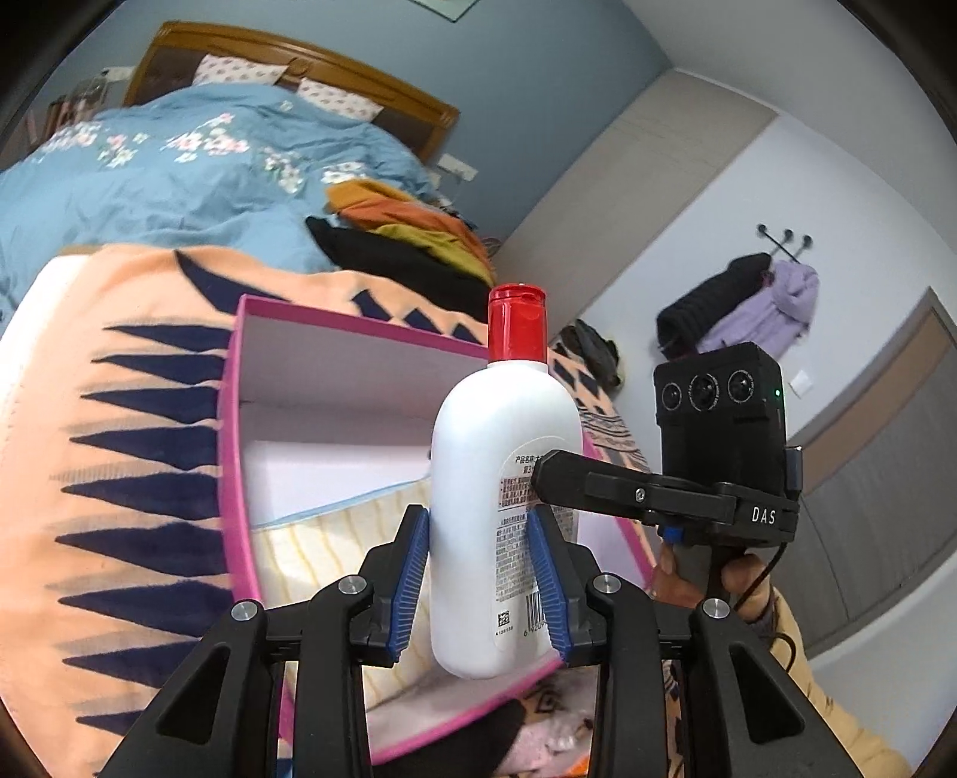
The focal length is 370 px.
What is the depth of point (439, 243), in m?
0.846
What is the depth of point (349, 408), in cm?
30.6
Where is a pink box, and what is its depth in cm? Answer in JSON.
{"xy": [231, 431], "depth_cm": 13.8}
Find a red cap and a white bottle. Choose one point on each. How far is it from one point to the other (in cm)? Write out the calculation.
Red cap: pixel (518, 324), depth ≈ 12.8 cm
White bottle: pixel (506, 509), depth ≈ 11.7 cm
Gap across the image ≈ 6.3 cm
Depth gap = 12.8 - 11.7 = 1.1 cm
Straight-line distance = sqrt(gap across the image^2 + depth gap^2) = sqrt(6.3^2 + 1.1^2) = 6.4 cm
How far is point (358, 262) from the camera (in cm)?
66.9
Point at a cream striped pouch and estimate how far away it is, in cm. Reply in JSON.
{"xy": [335, 539], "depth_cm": 21.6}
